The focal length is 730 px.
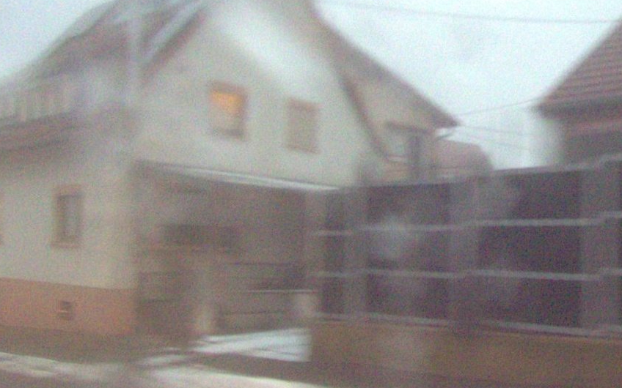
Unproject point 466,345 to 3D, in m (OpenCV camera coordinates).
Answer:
(1.82, 1.72, 8.35)

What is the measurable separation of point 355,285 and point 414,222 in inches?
52.8

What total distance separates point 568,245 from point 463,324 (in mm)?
1702

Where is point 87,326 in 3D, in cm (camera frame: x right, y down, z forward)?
(-492, 294, 1753)

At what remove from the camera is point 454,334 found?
8503 mm

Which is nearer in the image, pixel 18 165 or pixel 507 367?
pixel 507 367

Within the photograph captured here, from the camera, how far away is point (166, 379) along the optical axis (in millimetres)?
10144

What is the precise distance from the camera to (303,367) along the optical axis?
1023 centimetres

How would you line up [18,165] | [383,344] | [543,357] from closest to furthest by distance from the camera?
[543,357] < [383,344] < [18,165]

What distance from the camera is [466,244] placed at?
857 centimetres

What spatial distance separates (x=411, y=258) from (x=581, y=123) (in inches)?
235

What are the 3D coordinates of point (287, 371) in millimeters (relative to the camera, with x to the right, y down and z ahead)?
(-298, 2327, 9935)

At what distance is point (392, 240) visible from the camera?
954cm

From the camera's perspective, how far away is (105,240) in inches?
672

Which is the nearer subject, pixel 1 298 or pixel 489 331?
pixel 489 331

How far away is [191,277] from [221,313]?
12.2 feet

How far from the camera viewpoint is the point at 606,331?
705 cm

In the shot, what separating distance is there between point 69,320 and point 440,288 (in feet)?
39.3

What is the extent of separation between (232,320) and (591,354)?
8.75 metres

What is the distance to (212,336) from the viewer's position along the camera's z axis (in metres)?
14.3

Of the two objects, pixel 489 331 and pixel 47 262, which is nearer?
pixel 489 331

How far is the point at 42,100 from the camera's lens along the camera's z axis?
20438 mm

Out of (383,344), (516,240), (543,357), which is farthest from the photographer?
(383,344)
